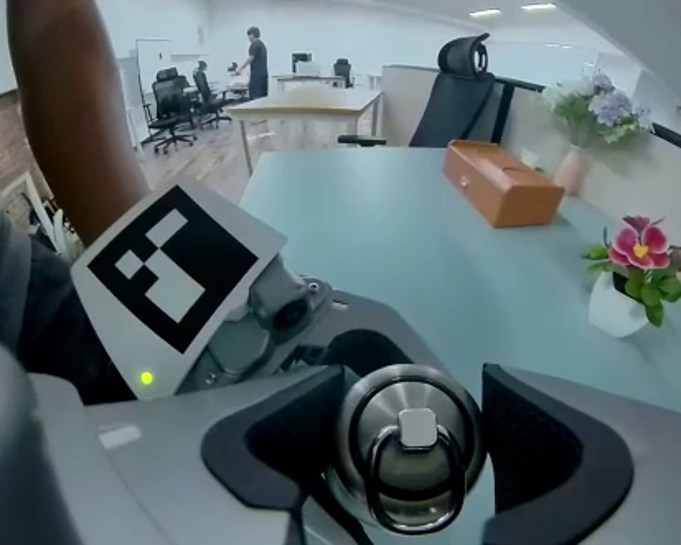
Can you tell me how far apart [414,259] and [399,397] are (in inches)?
9.84

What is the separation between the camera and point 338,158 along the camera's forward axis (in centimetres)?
60.5

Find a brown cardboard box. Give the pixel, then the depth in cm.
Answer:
(502, 185), 33.1 cm

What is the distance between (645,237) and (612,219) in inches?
17.13

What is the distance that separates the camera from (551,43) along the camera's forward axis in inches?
87.89

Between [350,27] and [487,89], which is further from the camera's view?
[350,27]

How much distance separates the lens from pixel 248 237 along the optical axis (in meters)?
0.12

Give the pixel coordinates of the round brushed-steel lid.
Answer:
(408, 447)

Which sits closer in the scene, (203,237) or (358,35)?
(203,237)

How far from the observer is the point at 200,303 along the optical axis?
0.11m

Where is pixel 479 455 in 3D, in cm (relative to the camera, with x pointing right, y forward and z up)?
(5.5, 8.7, -8.5)

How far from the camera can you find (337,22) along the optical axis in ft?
11.76

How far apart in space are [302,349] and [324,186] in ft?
1.35

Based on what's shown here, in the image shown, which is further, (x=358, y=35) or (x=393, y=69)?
(x=358, y=35)

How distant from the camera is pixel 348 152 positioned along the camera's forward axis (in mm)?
645

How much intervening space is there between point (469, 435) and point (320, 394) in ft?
0.22

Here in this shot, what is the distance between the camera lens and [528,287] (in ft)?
0.89

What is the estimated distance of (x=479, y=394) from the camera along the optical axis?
0.636 ft

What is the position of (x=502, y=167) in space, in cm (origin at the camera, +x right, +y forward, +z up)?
(30.7, 38.7, 20.8)
